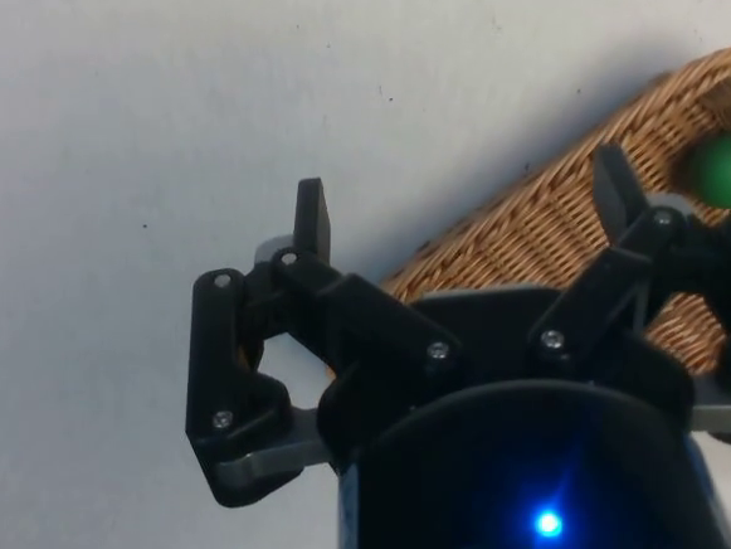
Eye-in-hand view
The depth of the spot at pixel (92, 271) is 489 mm.
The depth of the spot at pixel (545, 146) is 460 mm.
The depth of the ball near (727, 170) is 423 mm.
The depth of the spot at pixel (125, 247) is 482 mm.
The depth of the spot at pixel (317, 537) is 618 mm.
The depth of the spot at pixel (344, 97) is 440 mm.
